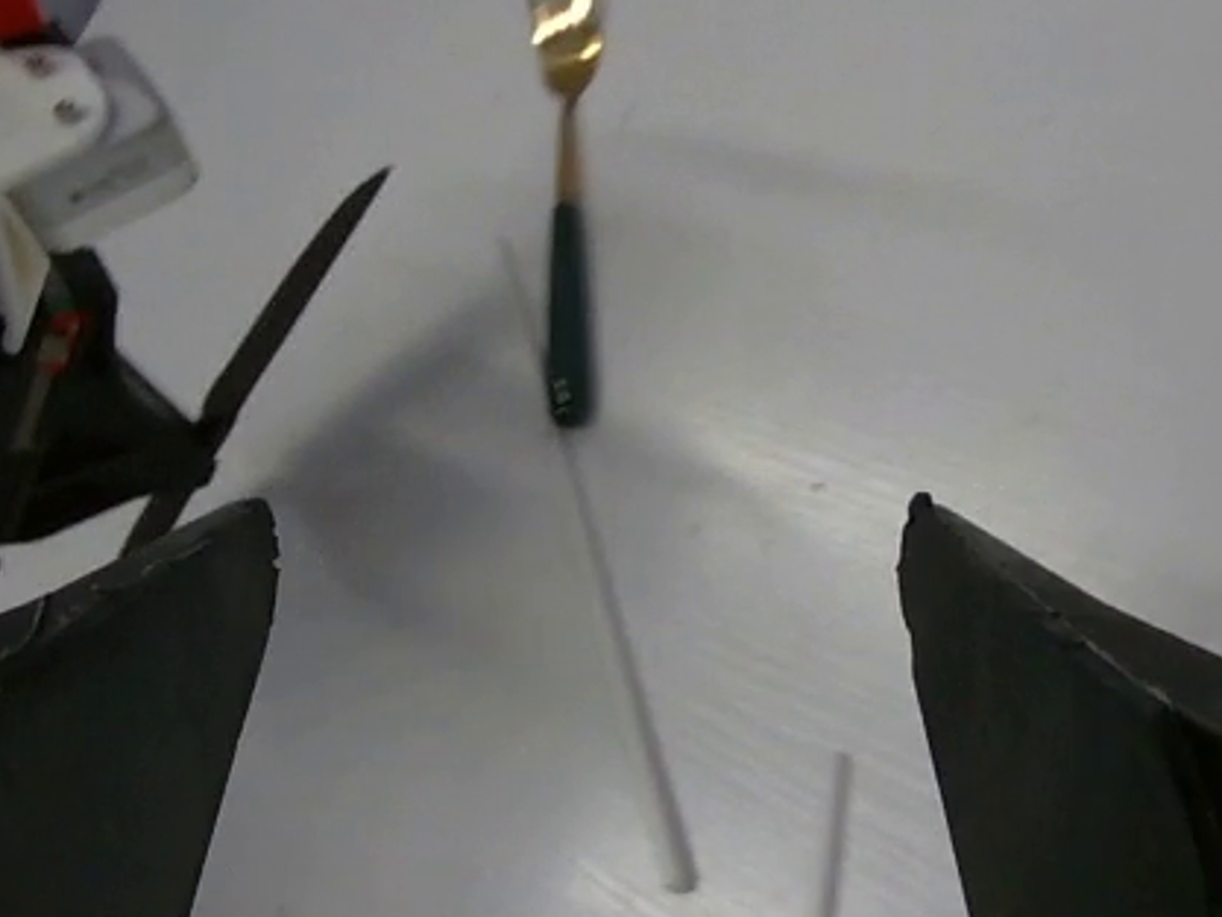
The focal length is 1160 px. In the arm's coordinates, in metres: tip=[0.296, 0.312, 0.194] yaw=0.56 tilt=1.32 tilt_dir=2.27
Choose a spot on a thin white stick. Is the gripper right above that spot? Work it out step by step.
Thin white stick: pixel (654, 792)
Spot straight below the gripper: (957, 709)
Gap right in the picture ~ -0.087 m
Gap up in the picture ~ -0.017 m
Picture right, in the arm's axes = (cos(yaw), sin(yaw)) = (cos(0.56), sin(0.56)) = (0.847, 0.531)
Picture up, in the arm's axes = (-sin(yaw), cos(yaw)) = (-0.531, 0.847)
Move = gap right * picture right + gap up * picture up = -0.087 * (0.847, 0.531) + (-0.017) * (-0.531, 0.847) = (-0.065, -0.061) m
New position = tip + move = (0.296, 0.312) + (-0.065, -0.061) = (0.231, 0.251) m
Distance to move = sqrt((-0.065)**2 + (-0.061)**2) = 0.089 m
Lined up (within 0.02 m)? 0.089 >= 0.02, so no
